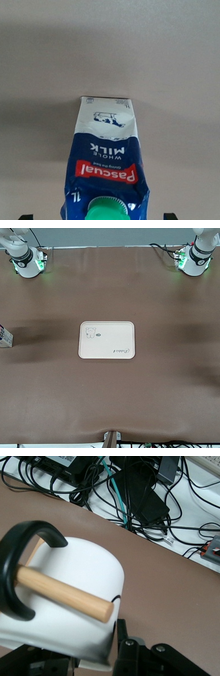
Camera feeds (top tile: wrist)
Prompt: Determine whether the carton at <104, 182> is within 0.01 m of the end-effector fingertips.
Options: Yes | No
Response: No

